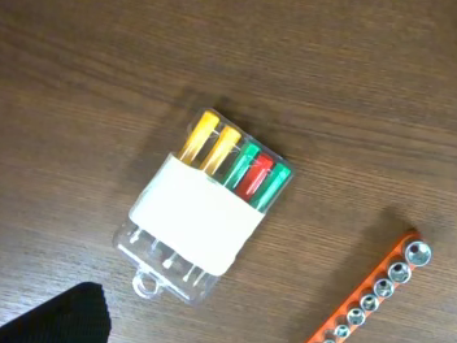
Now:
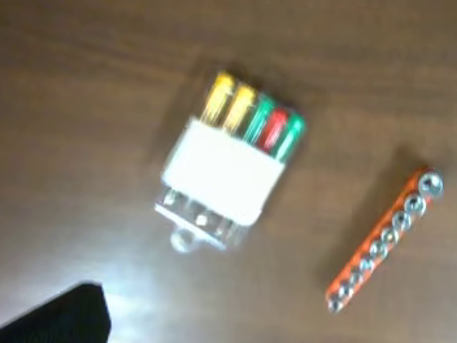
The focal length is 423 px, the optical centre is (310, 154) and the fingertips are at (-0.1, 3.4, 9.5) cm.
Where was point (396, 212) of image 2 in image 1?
[379, 277]
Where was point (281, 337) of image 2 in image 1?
out of view
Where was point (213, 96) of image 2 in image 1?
[196, 134]
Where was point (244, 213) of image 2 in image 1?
[215, 263]
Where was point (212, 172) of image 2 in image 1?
[185, 213]
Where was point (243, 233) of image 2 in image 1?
[211, 281]
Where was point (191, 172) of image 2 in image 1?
[162, 211]
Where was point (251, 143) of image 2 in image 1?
[230, 188]
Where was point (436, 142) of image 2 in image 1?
[426, 204]
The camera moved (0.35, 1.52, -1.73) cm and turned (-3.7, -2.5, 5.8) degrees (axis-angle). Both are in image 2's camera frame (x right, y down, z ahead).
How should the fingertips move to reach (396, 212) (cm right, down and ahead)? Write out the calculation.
Same point in image 1: (379, 277)
Lens distortion: small
With the camera's turn undone = (379, 277) rotated by (3.7, 2.5, -5.8) degrees = (407, 240)
Disparity in y = 240 - 212 = 28 px
Pixels from centre = 240 - 154 = 86 px
Depth = (focal length * move down - pixels from centre * move ahead) / disparity = (423 * 1.52 - 86 * (-1.73)) / 28 = (642.96 - (-148.78)) / 28 = 791.74 / 28 = 28.3 cm
Right of the camera = (x - centre x) * depth / focal length = (396 - 310) * 28.3 / 423 = 5.8 cm
Down from the camera = (y - centre y) * depth / focal length = (212 - 154) * 28.3 / 423 = 3.9 cm
From the fingertips = (right, down, depth) - fingertips = (5.8, 3.9, 28.3) - (-0.1, 3.4, 9.5) = (5.9, 0.5, 18.8) cm
Is that point where the fingertips would close? no
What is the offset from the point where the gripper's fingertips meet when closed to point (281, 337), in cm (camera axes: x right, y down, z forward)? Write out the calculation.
Same point in image 1: out of view, so can't triangulate
Depth by eye ≈ 32.2 cm
Right of the camera = (x - centre x) * depth / focal length = (281 - 310) * 32.2 / 423 = -2.2 cm
Down from the camera = (y - centre y) * depth / focal length = (337 - 154) * 32.2 / 423 = 13.9 cm
From the fingertips = (right, down, depth) - fingertips = (-2.2, 13.9, 32.2) - (-0.1, 3.4, 9.5) = (-2.1, 10.5, 22.7) cm
Is that point where the fingertips would close? no
